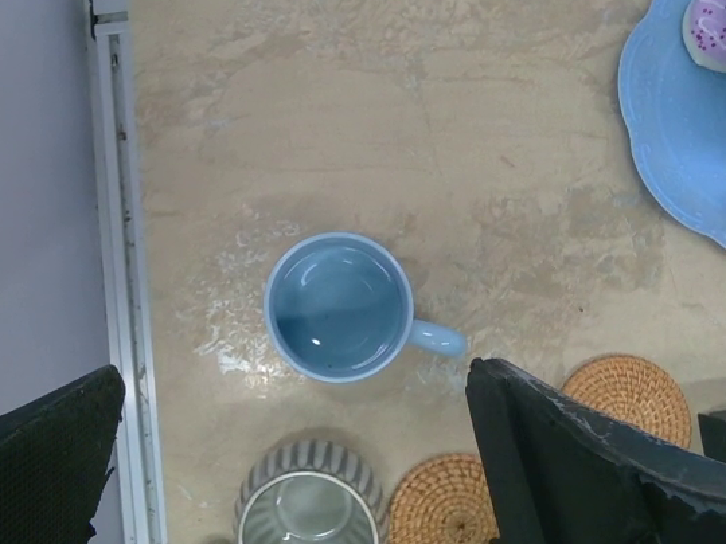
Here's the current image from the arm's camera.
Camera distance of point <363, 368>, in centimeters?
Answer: 34.9 centimeters or so.
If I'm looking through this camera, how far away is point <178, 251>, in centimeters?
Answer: Close to 43.0 centimeters.
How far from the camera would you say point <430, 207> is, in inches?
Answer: Depth: 17.4 inches.
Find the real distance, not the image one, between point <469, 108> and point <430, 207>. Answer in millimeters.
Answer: Estimated: 84 millimeters.
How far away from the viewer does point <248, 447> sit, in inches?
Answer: 16.5 inches, roughly.
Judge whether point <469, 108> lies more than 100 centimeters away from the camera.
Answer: Nope.
